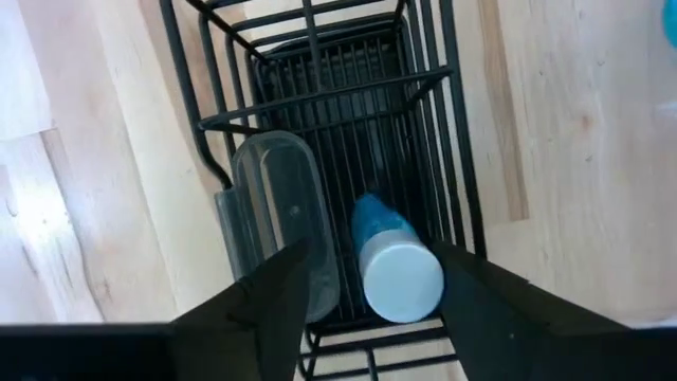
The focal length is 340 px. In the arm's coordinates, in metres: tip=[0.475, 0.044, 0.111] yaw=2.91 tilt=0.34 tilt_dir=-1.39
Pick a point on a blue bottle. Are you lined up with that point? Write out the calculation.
Blue bottle: at (394, 269)
Where the gripper would land: (373, 253)
Gap right in the picture ≈ 0.006 m
Gap up in the picture ≈ -0.001 m
Picture right, in the arm's axes = (cos(yaw), sin(yaw)) = (cos(2.91), sin(2.91)) = (-0.973, 0.230)
Picture up, in the arm's axes = (-sin(yaw), cos(yaw)) = (-0.230, -0.973)
Move = gap right · picture right + gap up · picture up = 0.006 · (-0.973, 0.230) + (-0.001) · (-0.230, -0.973) = (-0.006, 0.002) m
Goal = tip + move = (0.475, 0.044) + (-0.006, 0.002) = (0.469, 0.046) m
Length of the move = √((-0.006)² + 0.002²) = 0.006 m
Lined up (within 0.02 m)? 0.006 < 0.02, so yes
